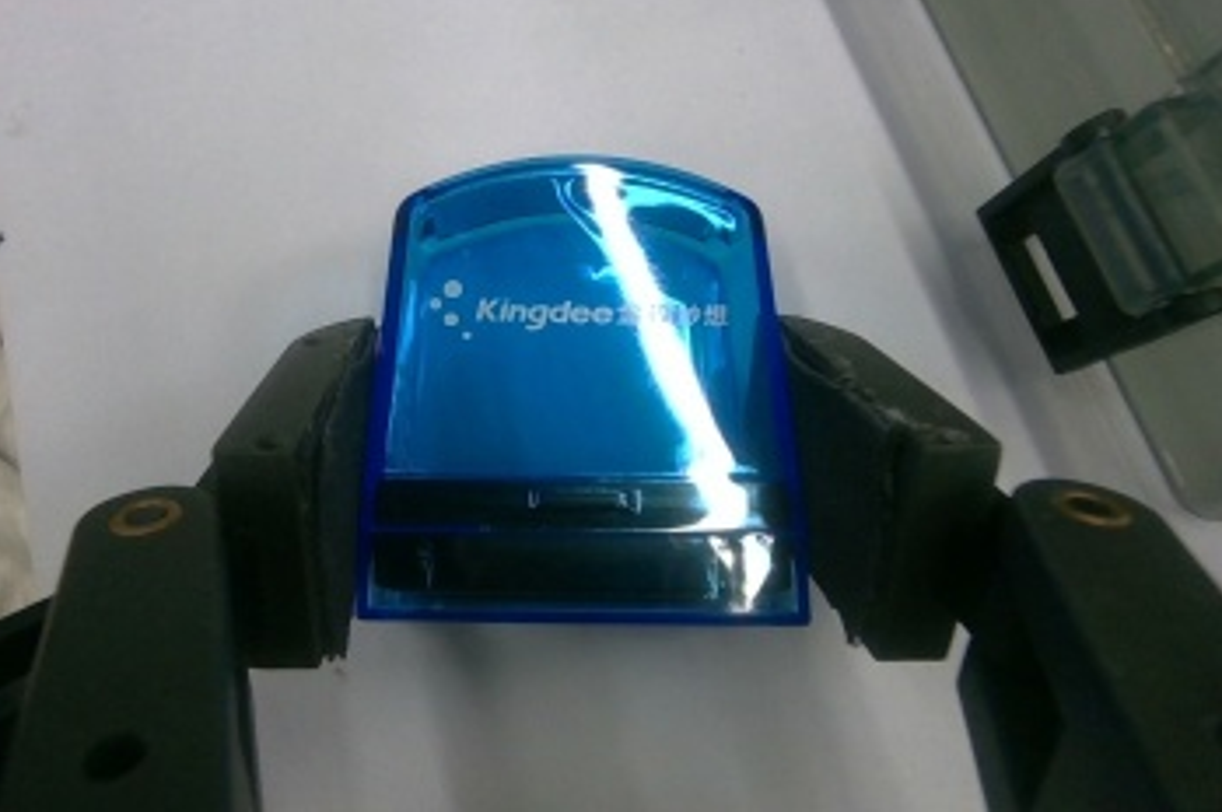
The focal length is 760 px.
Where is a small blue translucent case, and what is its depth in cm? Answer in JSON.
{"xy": [582, 460], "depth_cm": 8.2}
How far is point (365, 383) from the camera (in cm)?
8.6
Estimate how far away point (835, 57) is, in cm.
12.4
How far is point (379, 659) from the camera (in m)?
0.100
